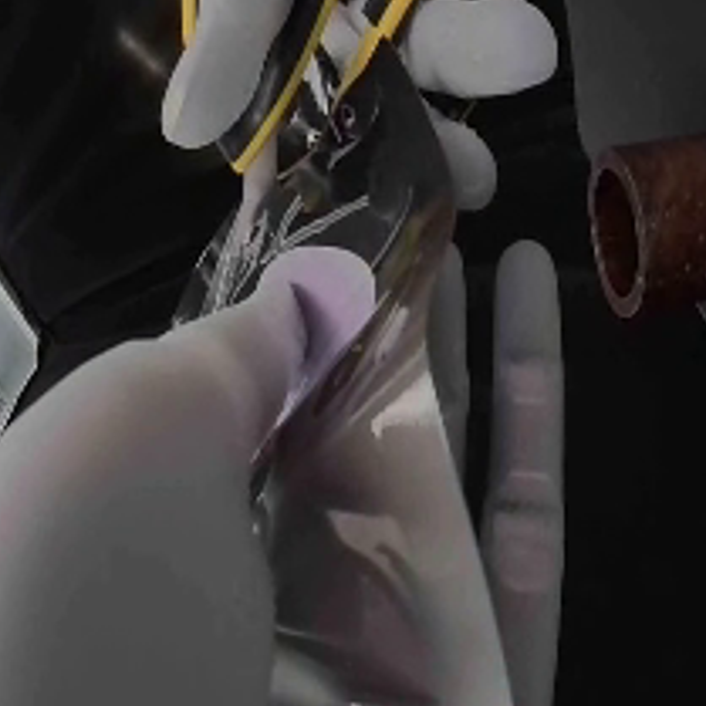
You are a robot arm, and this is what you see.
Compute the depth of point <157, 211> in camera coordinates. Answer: About 40.8 in.
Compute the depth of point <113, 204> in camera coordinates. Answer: About 39.4 in.
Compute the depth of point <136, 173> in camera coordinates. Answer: About 38.3 in.
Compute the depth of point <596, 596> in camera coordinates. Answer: About 19.3 in.
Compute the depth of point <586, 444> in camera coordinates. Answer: About 24.3 in.
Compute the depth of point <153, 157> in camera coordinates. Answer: About 37.7 in.
